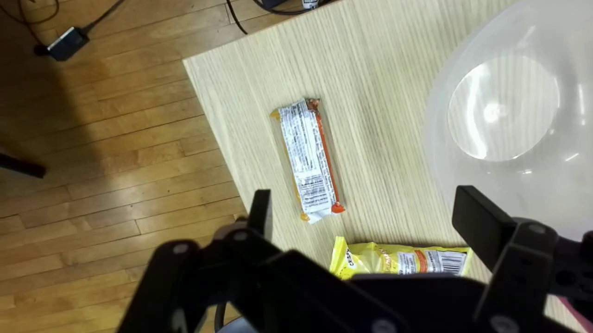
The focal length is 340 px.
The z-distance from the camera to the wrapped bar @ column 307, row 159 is 12.6 in.
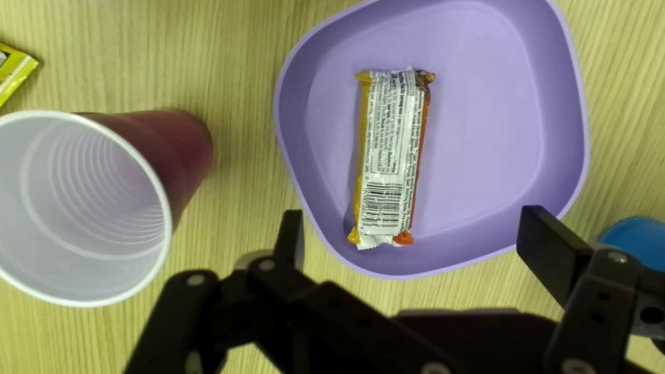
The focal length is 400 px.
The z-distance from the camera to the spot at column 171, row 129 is 8.8 in.
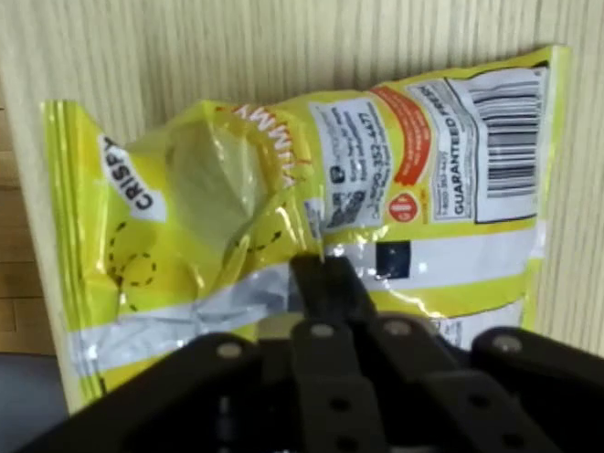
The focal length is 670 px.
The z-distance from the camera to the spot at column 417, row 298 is 7.5 in.
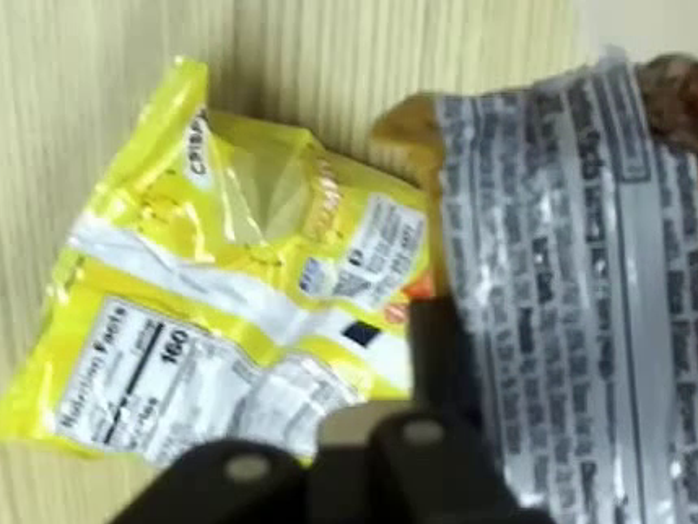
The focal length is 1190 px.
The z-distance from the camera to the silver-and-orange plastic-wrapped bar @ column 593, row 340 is 6.0 in.
